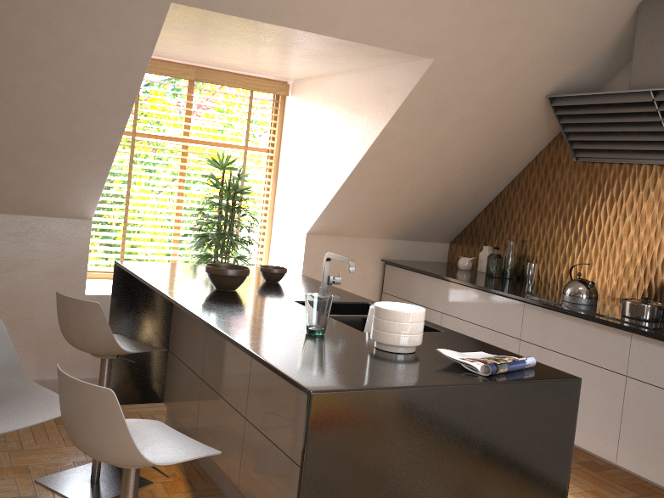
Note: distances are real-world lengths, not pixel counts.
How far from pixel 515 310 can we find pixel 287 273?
1335 mm

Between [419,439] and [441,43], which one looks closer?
[419,439]

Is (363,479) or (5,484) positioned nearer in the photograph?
(363,479)

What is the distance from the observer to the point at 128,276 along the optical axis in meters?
4.17

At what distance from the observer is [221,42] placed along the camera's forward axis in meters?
4.28

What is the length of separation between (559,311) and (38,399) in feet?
8.74

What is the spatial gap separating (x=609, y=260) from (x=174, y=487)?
2776 mm

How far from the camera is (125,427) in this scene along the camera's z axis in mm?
2042

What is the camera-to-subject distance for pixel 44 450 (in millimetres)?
3815

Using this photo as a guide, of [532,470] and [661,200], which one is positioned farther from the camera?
[661,200]

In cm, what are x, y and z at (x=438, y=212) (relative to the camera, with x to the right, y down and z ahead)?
(78, -27, 546)

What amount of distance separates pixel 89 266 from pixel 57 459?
187cm

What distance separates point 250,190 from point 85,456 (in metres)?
2.18

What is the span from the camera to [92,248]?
5207 millimetres

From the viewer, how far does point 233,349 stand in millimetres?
3450

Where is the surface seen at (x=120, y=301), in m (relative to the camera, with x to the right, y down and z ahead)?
(-1.15, 0.29, 4.17)

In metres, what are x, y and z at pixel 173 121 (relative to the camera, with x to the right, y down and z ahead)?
(-1.13, -0.91, 5.35)

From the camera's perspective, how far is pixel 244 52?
4526 millimetres

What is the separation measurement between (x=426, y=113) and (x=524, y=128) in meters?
0.76

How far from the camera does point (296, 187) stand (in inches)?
216

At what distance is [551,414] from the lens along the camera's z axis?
2.43 metres

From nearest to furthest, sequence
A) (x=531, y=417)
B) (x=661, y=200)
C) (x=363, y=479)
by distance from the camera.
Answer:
(x=363, y=479), (x=531, y=417), (x=661, y=200)

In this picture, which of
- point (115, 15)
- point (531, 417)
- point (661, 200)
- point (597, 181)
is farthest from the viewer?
point (597, 181)
